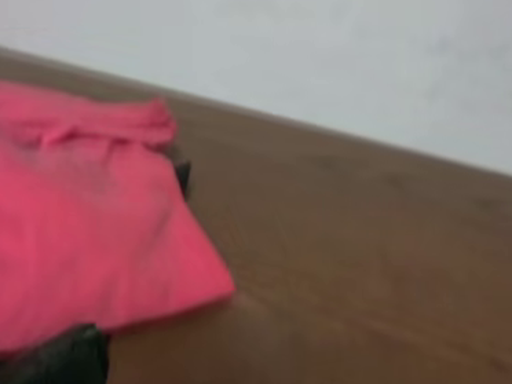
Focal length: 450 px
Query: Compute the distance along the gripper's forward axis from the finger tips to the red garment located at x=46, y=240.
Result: 0.136 m forward.
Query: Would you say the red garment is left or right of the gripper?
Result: From what I can see, left.
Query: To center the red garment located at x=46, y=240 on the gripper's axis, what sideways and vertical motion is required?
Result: You'd move 0.151 m left and 0.063 m down.
